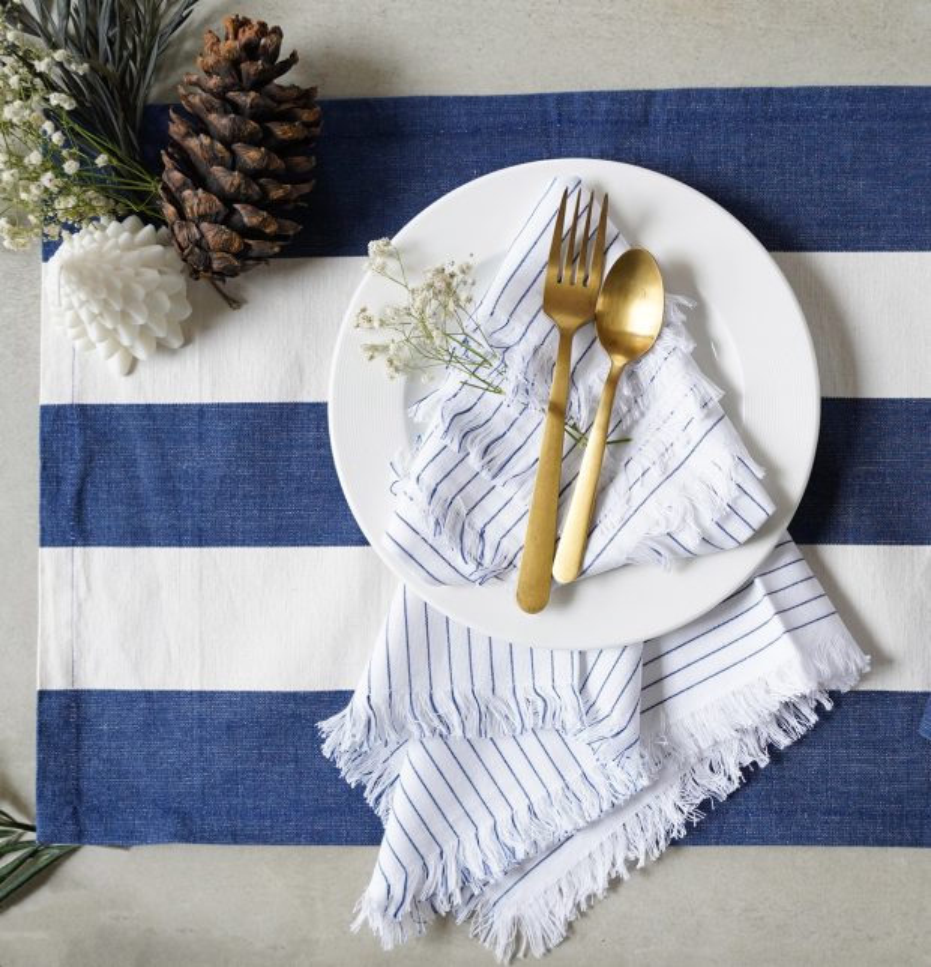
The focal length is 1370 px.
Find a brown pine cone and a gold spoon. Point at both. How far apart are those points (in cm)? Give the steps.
Brown pine cone: at (236, 152), depth ~ 65.3 cm
Gold spoon: at (622, 344), depth ~ 65.3 cm
Difference in the image plane ~ 20.5 cm
Depth difference = 65.3 - 65.3 = 0.0 cm
Straight-line distance = sqrt(difference in the image plane**2 + depth difference**2) = sqrt(20.5**2 + 0.0**2) = 20.5 cm
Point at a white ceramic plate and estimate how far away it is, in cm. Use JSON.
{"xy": [726, 353], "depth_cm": 66.9}
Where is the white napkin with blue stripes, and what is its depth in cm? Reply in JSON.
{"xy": [568, 722], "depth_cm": 68.7}
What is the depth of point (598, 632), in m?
0.662
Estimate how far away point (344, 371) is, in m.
0.673
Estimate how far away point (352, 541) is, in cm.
71.9
